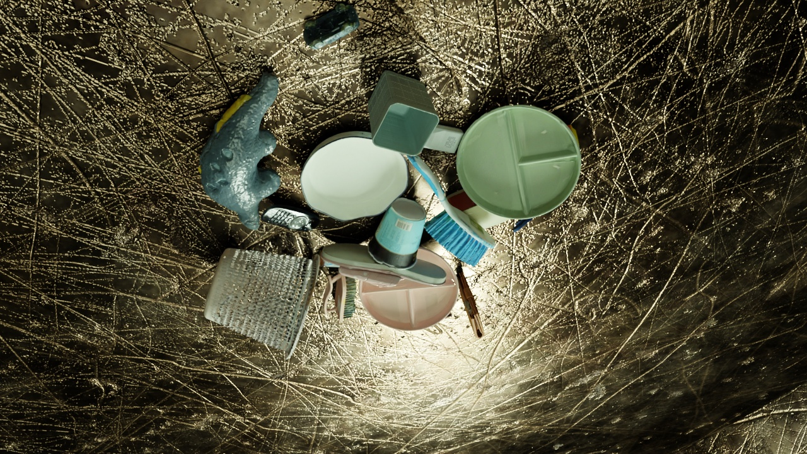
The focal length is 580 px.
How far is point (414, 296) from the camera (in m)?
1.319
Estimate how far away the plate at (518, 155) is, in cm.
108.8
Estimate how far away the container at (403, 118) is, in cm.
96.9
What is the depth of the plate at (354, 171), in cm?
109.8
